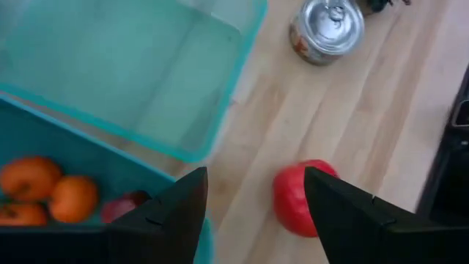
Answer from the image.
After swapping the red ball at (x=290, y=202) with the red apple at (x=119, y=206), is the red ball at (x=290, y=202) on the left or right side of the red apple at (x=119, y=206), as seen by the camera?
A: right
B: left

B

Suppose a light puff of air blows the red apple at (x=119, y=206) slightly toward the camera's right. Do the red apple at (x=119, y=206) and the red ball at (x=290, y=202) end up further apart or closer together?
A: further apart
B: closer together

B

